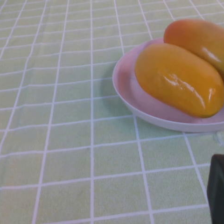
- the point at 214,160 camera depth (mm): 106
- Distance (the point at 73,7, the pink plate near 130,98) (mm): 347
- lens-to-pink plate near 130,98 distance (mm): 338
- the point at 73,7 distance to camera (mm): 600
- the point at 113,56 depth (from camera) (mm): 429
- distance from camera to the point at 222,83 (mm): 281
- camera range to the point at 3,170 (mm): 284
